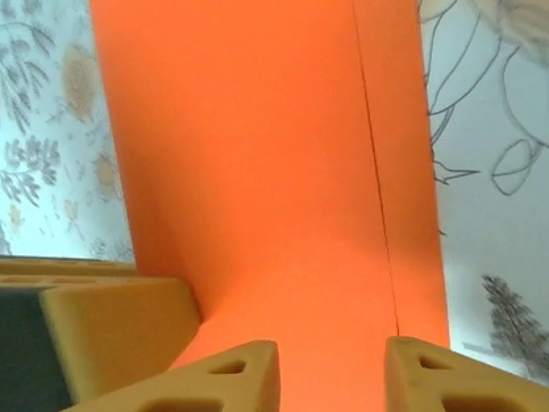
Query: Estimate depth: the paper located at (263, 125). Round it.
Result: 0.12 m
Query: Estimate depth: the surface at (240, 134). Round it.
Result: 0.13 m
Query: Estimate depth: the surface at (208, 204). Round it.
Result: 0.14 m
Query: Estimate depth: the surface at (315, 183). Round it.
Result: 0.12 m
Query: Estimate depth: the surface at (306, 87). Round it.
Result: 0.11 m
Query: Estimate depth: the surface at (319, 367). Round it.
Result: 0.13 m
